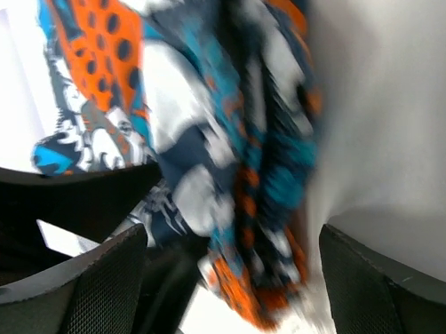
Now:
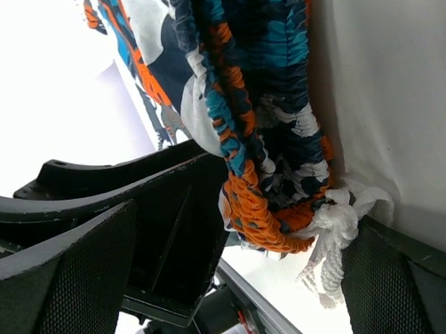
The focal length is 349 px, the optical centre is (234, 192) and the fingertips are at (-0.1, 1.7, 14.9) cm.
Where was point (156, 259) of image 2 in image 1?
[142, 318]
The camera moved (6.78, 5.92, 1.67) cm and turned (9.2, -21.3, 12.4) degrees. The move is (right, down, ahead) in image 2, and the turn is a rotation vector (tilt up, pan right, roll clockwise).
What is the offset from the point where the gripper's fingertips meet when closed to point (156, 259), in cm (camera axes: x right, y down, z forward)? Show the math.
In image 1: (142, 318)
Lens distortion: small
With the camera's turn undone = (142, 318) rotated by (-9.2, 21.3, -12.4) degrees = (309, 388)
Shift in x = 309 − 156 = 153 px
Pixels from centre = 309 − 234 = 75 px
Depth = (focal length × move right − pixels from centre × move ahead) / shift = (349 × 6.78 − 75 × 1.67) / 153 = (2366.22 − 125.25) / 153 = 2240.97 / 153 = 14.6 cm
Right of the camera = (x − centre x) × depth / focal length = (156 − 234) × 14.6 / 349 = -3.3 cm
Down from the camera = (y − centre y) × depth / focal length = (259 − 192) × 14.6 / 349 = 2.8 cm
From the fingertips = (right, down, depth) − fingertips = (-3.3, 2.8, 14.6) − (-0.1, 1.7, 14.9) = (-3.2, 1.1, -0.3) cm
Would the fingertips close on that exact spot? maybe
